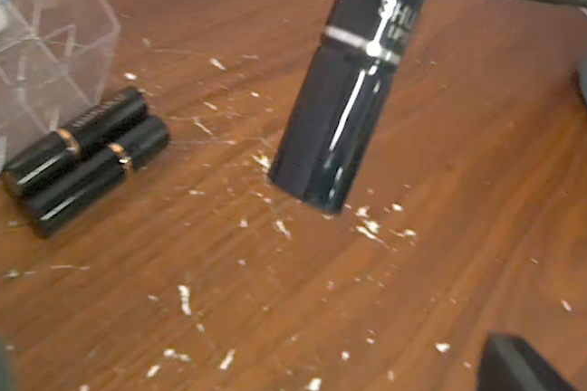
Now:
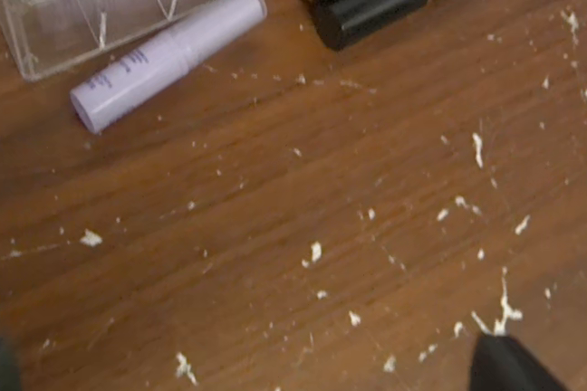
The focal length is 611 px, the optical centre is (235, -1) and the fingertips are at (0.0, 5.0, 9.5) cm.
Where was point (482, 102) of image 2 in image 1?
[187, 253]
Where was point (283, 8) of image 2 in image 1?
out of view
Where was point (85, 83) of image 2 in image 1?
out of view
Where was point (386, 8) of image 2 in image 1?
[87, 190]
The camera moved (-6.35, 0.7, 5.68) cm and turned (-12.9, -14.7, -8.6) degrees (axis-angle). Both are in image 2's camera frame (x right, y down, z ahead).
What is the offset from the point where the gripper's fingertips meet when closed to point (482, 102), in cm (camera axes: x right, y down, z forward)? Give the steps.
Same point in image 1: (187, 253)
Lens distortion: small
With the camera's turn undone = (187, 253) rotated by (12.9, 14.7, 8.6) degrees = (317, 106)
Parallax in x = 317 - 482 = -165 px
Pixels from centre = 317 - 235 = 82 px
Depth = (focal length × move right - pixels from centre × move ahead) / parallax = (611 × (-6.35) - 82 × 5.68) / (-165) = (-3879.85 - 465.76) / (-165) = -4345.61 / (-165) = 26.3 cm
Right of the camera ≈ 10.7 cm
Down from the camera ≈ 4.1 cm
Offset = (right, down, depth) - fingertips = (10.7, 4.1, 26.3) - (0.0, 5.0, 9.5) = (10.7, -0.9, 16.8) cm
Between the fingers? no
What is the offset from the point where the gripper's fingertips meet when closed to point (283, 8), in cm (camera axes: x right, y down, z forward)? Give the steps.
Same point in image 1: out of view, so can't triangulate
Depth ≈ 26.8 cm
Right of the camera = (x - centre x) × depth / focal length = (283 - 235) × 26.8 / 611 = 2.1 cm
Down from the camera = (y - centre y) × depth / focal length = (8 - (-1)) × 26.8 / 611 = 0.4 cm
Offset = (right, down, depth) - fingertips = (2.1, 0.4, 26.8) - (0.0, 5.0, 9.5) = (2.1, -4.6, 17.3) cm
Between the fingers? no
